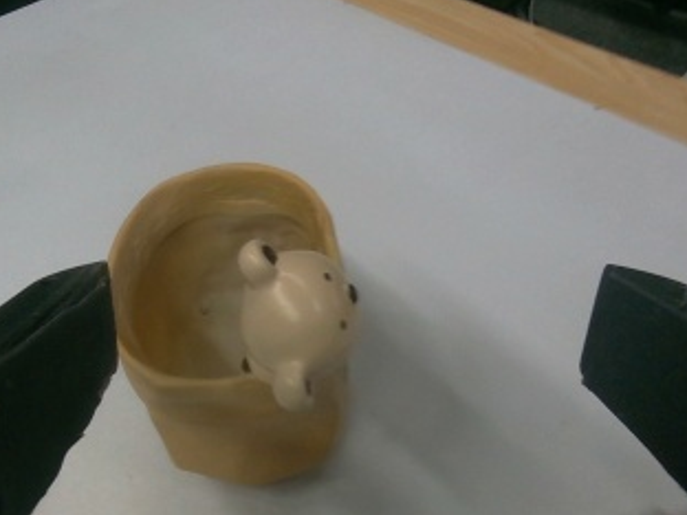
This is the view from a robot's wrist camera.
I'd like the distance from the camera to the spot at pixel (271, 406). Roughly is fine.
About 123 mm

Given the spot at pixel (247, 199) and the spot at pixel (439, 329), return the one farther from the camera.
The spot at pixel (439, 329)

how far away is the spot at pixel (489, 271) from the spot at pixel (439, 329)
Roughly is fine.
About 40 mm

